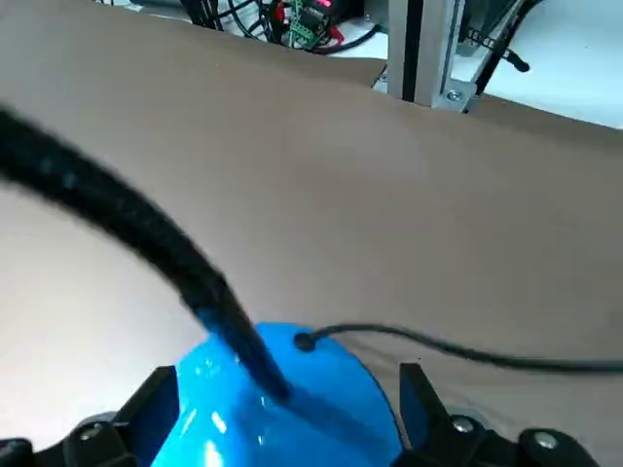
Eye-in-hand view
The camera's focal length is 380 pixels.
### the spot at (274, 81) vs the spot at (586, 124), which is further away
the spot at (274, 81)

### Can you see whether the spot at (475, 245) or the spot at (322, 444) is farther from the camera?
the spot at (475, 245)

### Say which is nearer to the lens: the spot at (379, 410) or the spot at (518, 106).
the spot at (379, 410)

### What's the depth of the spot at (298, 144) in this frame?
about 304mm

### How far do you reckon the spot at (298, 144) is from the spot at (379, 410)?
about 204mm

